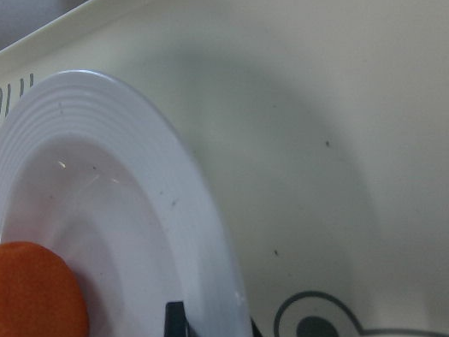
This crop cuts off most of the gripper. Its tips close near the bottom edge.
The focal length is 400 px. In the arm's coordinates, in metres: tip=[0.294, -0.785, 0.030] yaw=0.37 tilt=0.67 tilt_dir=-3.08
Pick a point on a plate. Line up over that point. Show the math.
Plate: at (91, 177)
Where the gripper would land: (206, 327)
Offset right in the picture ≈ -0.063 m
Offset up in the picture ≈ 0.065 m
Picture right, in the arm's axes = (cos(yaw), sin(yaw)) = (cos(0.37), sin(0.37)) = (0.932, 0.362)
Picture up, in the arm's axes = (-sin(yaw), cos(yaw)) = (-0.362, 0.932)
Move = offset right × picture right + offset up × picture up = -0.063 × (0.932, 0.362) + 0.065 × (-0.362, 0.932) = (-0.082, 0.038) m
Goal = tip + move = (0.294, -0.785) + (-0.082, 0.038) = (0.212, -0.747) m
Length of the move = √((-0.082)² + 0.038²) = 0.090 m
Lined up before moving (within 0.02 m)? 0.090 ≥ 0.02, so no
